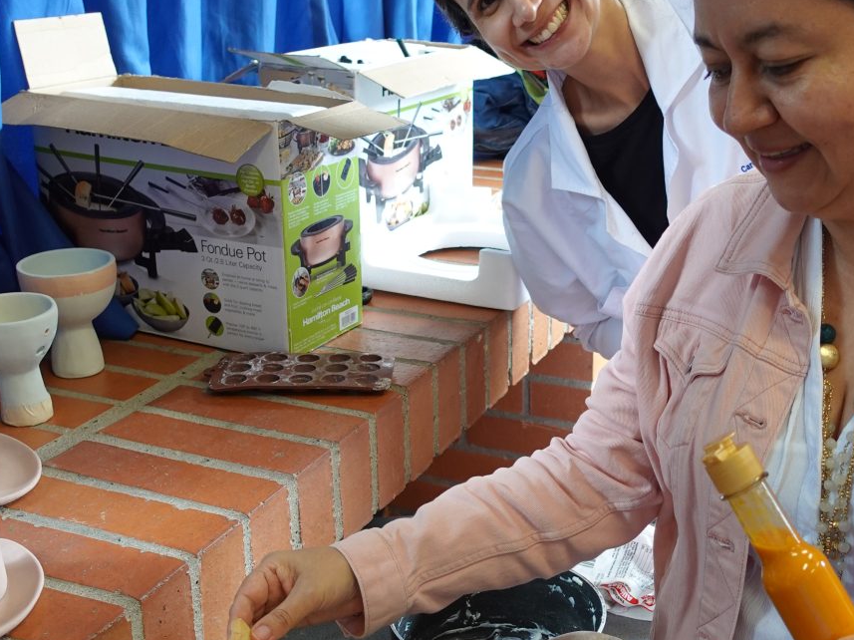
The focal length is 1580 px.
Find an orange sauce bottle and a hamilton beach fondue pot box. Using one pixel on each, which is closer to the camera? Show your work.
Orange sauce bottle: at (783, 550), depth ≈ 94.3 cm
Hamilton beach fondue pot box: at (200, 191), depth ≈ 142.8 cm
Depths: 94.3 < 142.8
Answer: orange sauce bottle
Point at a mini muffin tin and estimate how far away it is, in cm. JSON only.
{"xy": [301, 373], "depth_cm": 143.0}
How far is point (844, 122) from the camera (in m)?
0.952
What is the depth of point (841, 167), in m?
0.976
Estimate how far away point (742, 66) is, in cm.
96.6
